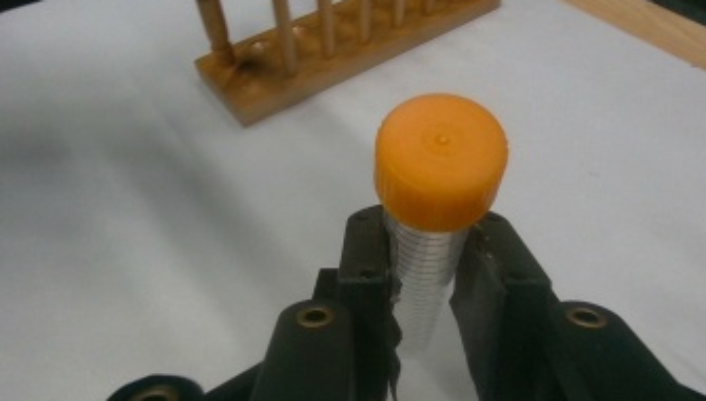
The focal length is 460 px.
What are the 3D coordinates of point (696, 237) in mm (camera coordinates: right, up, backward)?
(186, -20, -236)

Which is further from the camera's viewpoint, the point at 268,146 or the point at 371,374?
the point at 268,146

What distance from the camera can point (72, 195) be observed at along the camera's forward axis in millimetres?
274

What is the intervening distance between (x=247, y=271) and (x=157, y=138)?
0.402 feet

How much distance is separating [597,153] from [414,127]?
0.263m

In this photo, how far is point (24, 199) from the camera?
274 mm

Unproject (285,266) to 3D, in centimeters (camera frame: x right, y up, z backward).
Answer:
(-3.4, -3.5, -23.8)

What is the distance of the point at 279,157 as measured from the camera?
0.942 ft

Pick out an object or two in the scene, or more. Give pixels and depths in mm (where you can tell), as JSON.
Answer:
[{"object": "wooden peg rack", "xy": [355, 32], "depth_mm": 339}, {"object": "clear plastic tube", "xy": [424, 279]}]

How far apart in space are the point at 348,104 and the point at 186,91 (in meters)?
0.115

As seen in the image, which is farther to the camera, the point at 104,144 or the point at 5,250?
the point at 104,144

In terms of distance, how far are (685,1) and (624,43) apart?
157.7cm

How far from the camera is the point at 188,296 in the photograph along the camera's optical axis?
23.0 centimetres

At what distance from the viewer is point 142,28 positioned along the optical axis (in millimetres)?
382

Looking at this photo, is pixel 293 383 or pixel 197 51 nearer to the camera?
pixel 293 383

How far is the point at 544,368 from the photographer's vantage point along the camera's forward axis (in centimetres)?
7.2

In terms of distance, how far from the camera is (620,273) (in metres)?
0.225

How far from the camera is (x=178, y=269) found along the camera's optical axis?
24.0 centimetres
